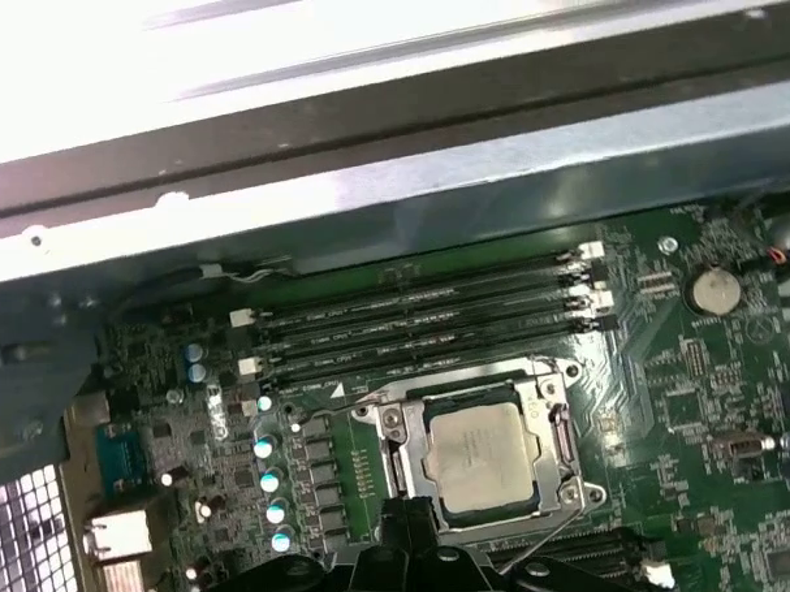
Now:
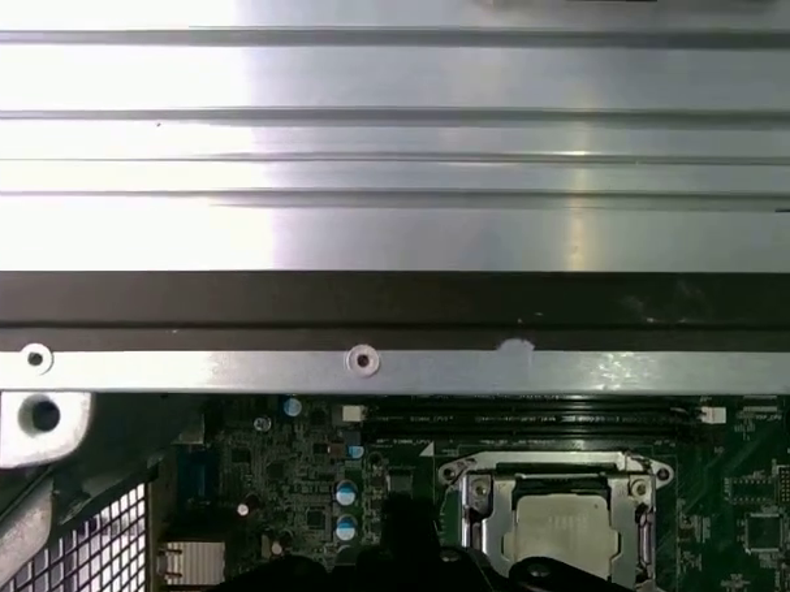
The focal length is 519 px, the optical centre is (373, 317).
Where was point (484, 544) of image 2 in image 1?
[406, 470]
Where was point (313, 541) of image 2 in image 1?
[244, 500]
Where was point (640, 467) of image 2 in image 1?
[548, 368]
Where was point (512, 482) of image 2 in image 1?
[421, 405]
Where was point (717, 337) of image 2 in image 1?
[357, 150]
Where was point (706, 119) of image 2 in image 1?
[558, 19]
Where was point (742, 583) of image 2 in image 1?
[671, 463]
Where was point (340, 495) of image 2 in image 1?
[257, 448]
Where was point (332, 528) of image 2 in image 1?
[259, 483]
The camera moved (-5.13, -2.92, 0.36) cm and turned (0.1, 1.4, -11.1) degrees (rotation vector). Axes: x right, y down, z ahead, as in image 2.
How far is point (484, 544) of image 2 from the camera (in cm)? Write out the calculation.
In image 1: (406, 470)
Lens distortion: small
Corrected for the turn = (406, 470) rotated by (-0.1, -1.4, 11.1) degrees = (363, 473)
Shift in x = 363 − 484 = -121 px
Pixels from centre = 363 − 373 = -10 px
Depth = (focal length × move right − pixels from centre × move ahead) / shift = (519 × (-5.13) − (-10) × 0.36) / (-121) = (-2662.47 − (-3.6)) / (-121) = -2658.87 / (-121) = 22.0 cm
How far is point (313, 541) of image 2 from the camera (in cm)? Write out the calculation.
In image 1: (244, 500)
Lens distortion: small
Corrected for the turn = (244, 500) rotated by (-0.1, -1.4, 11.1) degrees = (197, 473)
Shift in x = 197 − 313 = -116 px
Pixels from centre = 197 − 373 = -176 px
Depth = (focal length × move right − pixels from centre × move ahead) / shift = (519 × (-5.13) − (-176) × 0.36) / (-116) = (-2662.47 − (-63.36)) / (-116) = -2599.11 / (-116) = 22.4 cm
